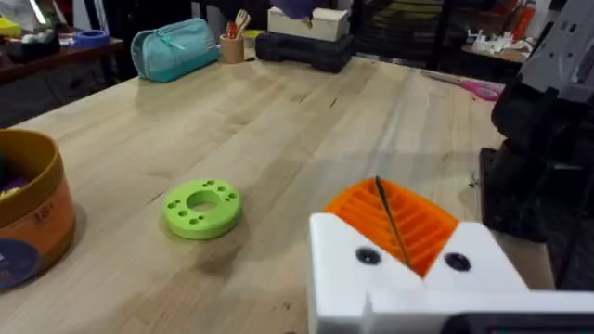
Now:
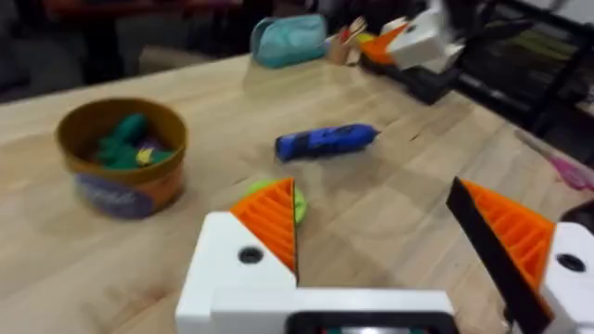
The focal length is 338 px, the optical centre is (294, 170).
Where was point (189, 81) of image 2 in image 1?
[69, 117]
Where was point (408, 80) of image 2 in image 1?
[309, 56]
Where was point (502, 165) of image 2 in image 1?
[423, 102]
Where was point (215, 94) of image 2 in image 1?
[104, 121]
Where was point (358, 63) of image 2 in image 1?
[256, 57]
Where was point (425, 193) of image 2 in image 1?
[362, 146]
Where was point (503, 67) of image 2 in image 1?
[391, 35]
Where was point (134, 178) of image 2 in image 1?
out of view
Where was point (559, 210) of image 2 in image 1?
[486, 121]
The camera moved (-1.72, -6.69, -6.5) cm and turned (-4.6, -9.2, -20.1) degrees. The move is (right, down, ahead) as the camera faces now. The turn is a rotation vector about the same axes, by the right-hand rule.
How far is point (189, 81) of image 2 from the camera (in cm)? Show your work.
Same point in image 1: (69, 117)
Lens distortion: small
Without the rotation = (69, 117) rotated by (4.6, 9.2, 20.1) degrees = (169, 34)
Parallax in y = 34 - 81 = -47 px
Pixels from centre = 34 - 170 = -136 px
Depth = (focal length · move down - pixels from centre · move ahead) / parallax = (338 · (-6.69) - (-136) · (-6.5)) / (-47) = (-2261.22 - 884) / (-47) = -3145.22 / (-47) = 66.9 cm
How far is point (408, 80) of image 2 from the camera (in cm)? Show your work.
Same point in image 1: (309, 56)
Lens distortion: small
Without the rotation = (309, 56) rotated by (4.6, 9.2, 20.1) degrees = (410, 44)
Parallax in y = 44 - 80 = -36 px
Pixels from centre = 44 - 170 = -126 px
Depth = (focal length · move down - pixels from centre · move ahead) / parallax = (338 · (-6.69) - (-126) · (-6.5)) / (-36) = (-2261.22 - 819) / (-36) = -3080.22 / (-36) = 85.6 cm
